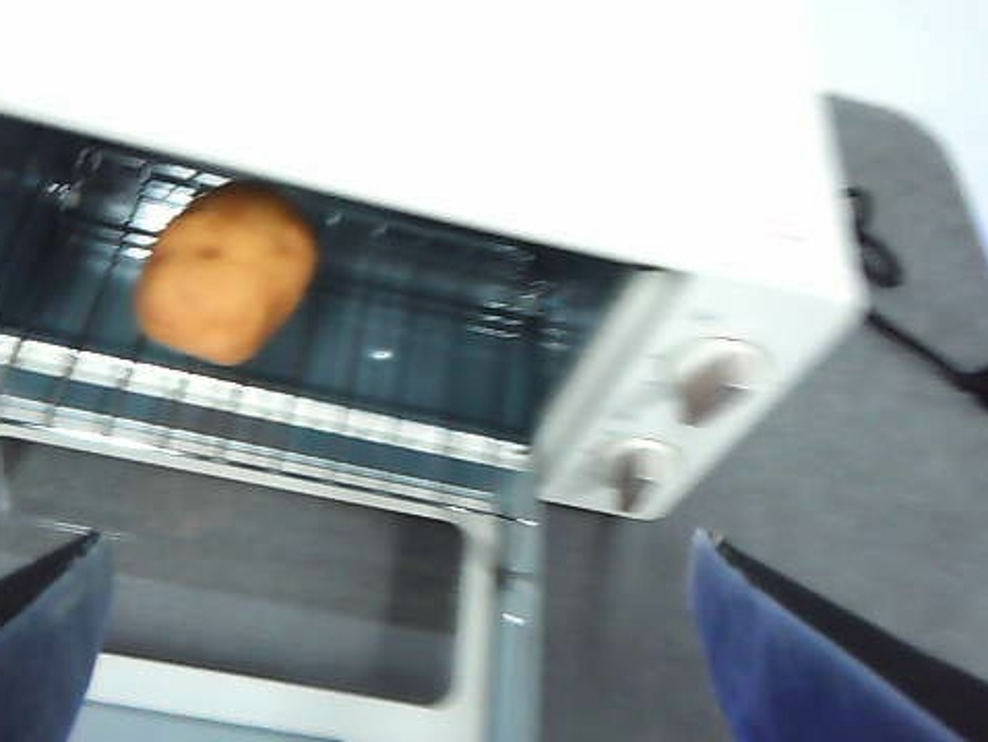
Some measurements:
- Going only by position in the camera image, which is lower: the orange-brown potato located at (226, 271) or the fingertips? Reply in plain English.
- The fingertips are lower in the camera image.
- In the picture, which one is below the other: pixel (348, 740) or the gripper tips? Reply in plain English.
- In the picture, pixel (348, 740) is below the gripper tips.
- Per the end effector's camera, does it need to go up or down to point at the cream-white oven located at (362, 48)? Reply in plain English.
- Should be up.
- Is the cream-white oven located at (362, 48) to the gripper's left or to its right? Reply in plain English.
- Left for the cream-white oven located at (362, 48).
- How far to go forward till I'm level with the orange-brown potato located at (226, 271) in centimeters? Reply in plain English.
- About 25.0 centimetres.
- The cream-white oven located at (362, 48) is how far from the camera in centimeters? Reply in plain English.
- That's 35.1 centimetres.
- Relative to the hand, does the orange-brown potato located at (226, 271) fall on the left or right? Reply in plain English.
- Left, as far as I can tell.
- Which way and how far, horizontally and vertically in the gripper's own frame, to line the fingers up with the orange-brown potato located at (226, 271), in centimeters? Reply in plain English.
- You'd move 7.5 centimetres to the left and 2.2 centimetres down.
